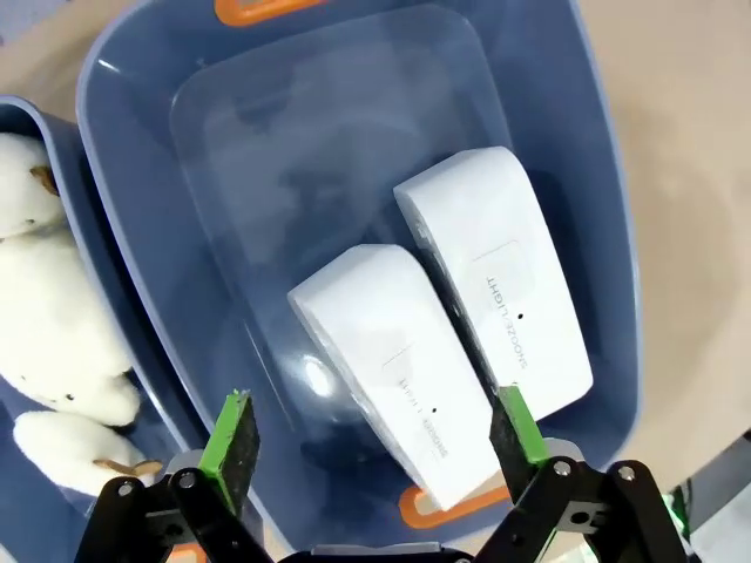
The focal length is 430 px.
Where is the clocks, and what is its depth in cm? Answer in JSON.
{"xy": [404, 365], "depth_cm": 17.5}
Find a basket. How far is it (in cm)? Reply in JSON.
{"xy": [330, 140], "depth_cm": 21.9}
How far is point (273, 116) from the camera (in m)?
0.211
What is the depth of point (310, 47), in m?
0.203
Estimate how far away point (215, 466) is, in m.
0.101
